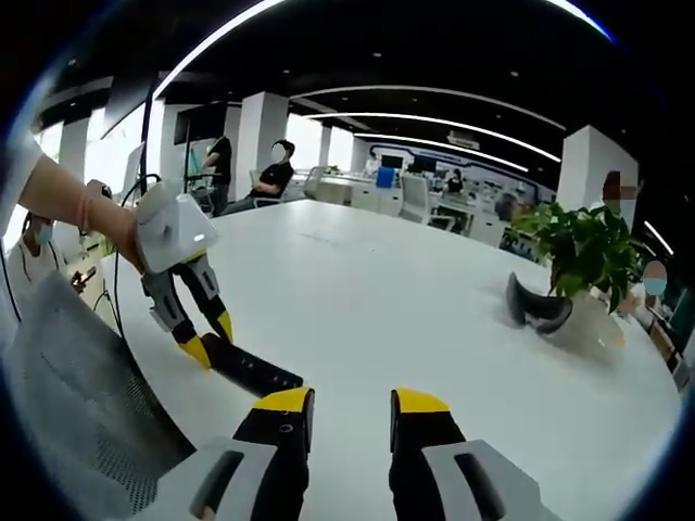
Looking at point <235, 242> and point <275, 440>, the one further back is point <235, 242>.
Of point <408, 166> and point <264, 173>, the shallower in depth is point <264, 173>.
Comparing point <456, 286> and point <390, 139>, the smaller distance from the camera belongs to point <456, 286>.
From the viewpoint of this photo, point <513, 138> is 3.04 metres away.
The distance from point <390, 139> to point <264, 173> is 4.07 metres.
